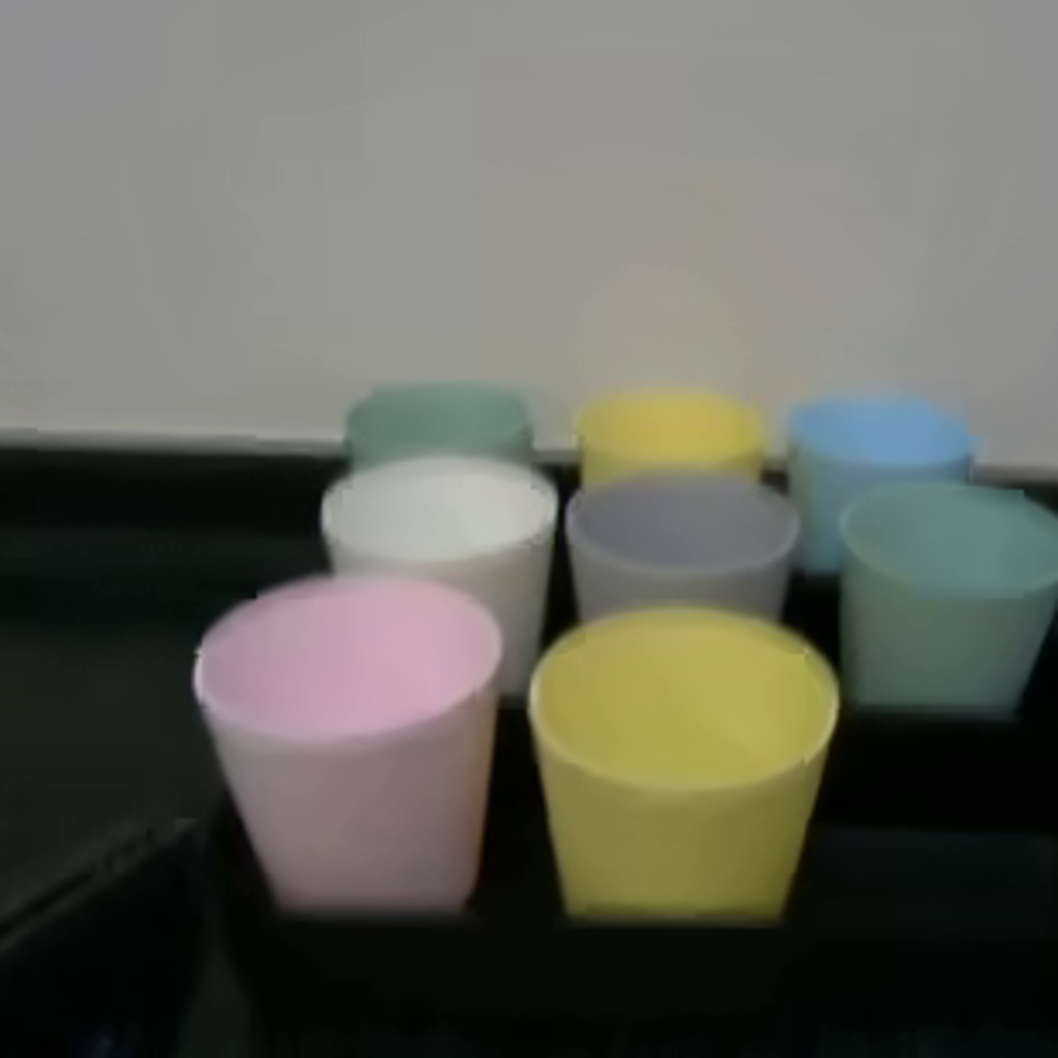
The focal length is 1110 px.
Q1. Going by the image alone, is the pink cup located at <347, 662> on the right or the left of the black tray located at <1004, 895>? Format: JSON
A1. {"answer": "left"}

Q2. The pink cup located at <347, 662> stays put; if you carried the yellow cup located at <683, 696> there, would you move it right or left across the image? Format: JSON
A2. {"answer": "left"}

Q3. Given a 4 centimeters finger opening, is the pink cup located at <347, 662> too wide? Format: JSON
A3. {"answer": true}

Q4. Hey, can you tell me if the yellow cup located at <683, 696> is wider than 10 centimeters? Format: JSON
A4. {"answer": false}

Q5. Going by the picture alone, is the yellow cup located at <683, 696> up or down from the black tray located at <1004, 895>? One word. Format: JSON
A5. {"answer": "up"}

